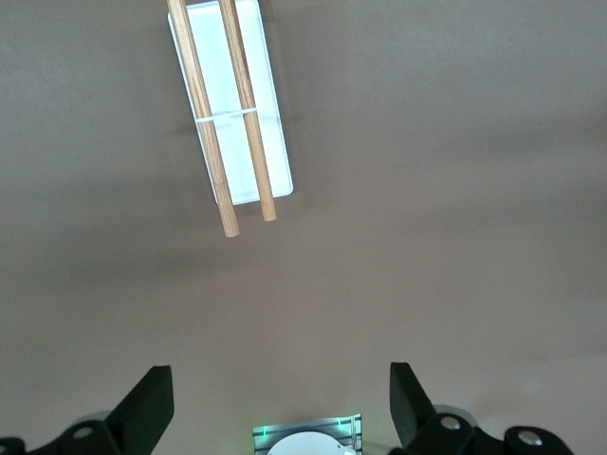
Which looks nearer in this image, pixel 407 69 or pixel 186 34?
pixel 186 34

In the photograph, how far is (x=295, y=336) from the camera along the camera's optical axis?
584 millimetres

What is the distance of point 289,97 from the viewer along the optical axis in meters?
0.465

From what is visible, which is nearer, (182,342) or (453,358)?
(182,342)

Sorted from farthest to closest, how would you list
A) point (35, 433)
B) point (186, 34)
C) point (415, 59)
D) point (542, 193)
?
point (35, 433) → point (542, 193) → point (415, 59) → point (186, 34)

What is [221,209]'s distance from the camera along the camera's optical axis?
0.397 meters

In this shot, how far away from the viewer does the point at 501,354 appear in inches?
24.94

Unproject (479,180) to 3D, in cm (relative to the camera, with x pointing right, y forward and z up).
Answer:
(24.8, 52.4, 7.3)

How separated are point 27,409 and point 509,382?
2.676ft

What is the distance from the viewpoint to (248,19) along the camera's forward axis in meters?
0.428

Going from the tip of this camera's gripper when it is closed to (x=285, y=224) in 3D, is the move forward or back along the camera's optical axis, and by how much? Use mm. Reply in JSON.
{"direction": "forward", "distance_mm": 356}

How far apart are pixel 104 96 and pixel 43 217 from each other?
0.185 metres

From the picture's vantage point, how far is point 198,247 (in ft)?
1.707

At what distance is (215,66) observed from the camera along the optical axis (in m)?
0.445

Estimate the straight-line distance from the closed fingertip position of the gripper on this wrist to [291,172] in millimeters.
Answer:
361

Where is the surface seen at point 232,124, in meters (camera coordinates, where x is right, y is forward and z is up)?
(-0.092, 0.460, 0.134)

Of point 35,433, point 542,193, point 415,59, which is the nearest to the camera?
point 415,59

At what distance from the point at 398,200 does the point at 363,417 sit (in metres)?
0.401

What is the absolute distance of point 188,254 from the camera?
52.2 cm

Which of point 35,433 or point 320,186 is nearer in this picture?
point 320,186

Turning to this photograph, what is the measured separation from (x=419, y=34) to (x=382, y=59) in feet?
0.176

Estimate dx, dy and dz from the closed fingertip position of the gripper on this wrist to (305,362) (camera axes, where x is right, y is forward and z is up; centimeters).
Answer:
(0.9, 43.9, -15.3)

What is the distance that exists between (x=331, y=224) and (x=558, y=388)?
1.779 ft

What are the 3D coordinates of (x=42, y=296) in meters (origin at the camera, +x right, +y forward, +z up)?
(-0.380, 0.523, -0.093)

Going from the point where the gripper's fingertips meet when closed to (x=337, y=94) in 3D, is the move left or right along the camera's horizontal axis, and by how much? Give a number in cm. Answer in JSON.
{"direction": "right", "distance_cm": 5.0}

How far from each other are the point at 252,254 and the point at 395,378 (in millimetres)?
408

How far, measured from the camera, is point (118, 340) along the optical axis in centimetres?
55.8
